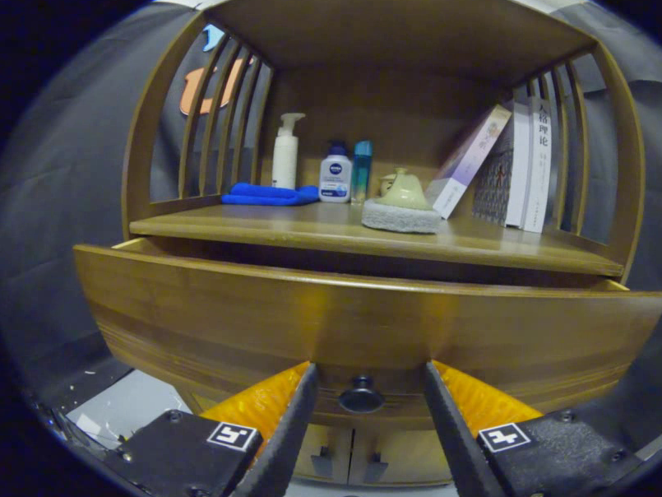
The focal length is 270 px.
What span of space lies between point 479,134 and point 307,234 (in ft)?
1.034

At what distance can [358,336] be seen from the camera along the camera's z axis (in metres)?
0.137

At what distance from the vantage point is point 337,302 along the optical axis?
134mm

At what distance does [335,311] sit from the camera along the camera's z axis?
0.443 ft

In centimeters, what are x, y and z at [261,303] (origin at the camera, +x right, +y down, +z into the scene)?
(-3.9, 3.4, 14.2)

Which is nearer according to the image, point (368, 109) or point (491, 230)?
point (491, 230)

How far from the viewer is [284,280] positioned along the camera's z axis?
0.136m

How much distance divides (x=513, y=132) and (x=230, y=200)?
0.462 meters

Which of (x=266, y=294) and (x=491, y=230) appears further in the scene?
(x=491, y=230)

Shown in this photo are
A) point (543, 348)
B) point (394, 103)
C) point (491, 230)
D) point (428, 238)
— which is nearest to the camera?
point (543, 348)

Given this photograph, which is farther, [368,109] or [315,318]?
[368,109]

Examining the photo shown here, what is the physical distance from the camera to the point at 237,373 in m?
0.161

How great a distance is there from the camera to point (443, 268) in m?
0.184

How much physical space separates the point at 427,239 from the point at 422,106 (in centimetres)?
42.7

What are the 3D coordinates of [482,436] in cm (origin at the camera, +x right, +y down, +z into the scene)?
(4.6, 7.2, 5.4)

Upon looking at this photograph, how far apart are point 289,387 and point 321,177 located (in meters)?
0.447

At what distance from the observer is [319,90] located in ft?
1.571

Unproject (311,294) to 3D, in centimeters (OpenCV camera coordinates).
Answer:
(-1.1, 2.7, 13.5)

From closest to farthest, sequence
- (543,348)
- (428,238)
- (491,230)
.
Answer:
(543,348)
(428,238)
(491,230)

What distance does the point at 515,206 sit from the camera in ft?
1.045

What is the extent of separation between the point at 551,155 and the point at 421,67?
344 millimetres

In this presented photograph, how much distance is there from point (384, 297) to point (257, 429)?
0.092 m

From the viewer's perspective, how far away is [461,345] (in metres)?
0.129
